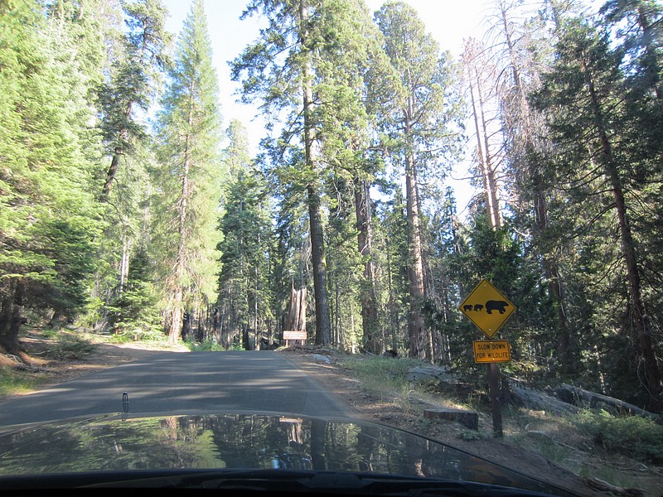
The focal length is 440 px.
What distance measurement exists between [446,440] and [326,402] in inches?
114

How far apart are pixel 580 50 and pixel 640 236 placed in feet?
20.6

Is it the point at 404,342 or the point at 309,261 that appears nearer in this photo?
the point at 309,261

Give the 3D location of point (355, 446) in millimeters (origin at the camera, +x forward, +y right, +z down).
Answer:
(3197, 179, 1444)

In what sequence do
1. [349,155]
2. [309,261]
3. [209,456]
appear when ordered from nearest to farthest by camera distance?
[209,456] → [349,155] → [309,261]

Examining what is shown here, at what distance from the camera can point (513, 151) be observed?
18000mm

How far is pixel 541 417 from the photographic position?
1009 centimetres

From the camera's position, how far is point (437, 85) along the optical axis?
75.6 feet

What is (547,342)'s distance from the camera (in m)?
11.0

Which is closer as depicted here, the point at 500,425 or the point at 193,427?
the point at 193,427

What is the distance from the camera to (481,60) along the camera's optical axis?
20.3 metres

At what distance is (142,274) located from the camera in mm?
30078

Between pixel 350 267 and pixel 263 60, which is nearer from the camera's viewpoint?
pixel 263 60

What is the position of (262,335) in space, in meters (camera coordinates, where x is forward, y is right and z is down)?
(60.66, -9.59, 12.11)

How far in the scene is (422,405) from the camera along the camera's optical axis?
8891 millimetres

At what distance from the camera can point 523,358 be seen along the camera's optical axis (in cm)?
1059

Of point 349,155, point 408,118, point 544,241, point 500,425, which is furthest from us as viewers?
point 408,118

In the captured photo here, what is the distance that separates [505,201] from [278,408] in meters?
15.4

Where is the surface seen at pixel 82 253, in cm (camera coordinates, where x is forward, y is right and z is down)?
(1417, -806, 15)

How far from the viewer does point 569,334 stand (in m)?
15.4

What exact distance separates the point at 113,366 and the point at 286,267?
81.4 feet

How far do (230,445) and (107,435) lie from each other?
105 centimetres

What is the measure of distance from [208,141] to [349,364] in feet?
71.9
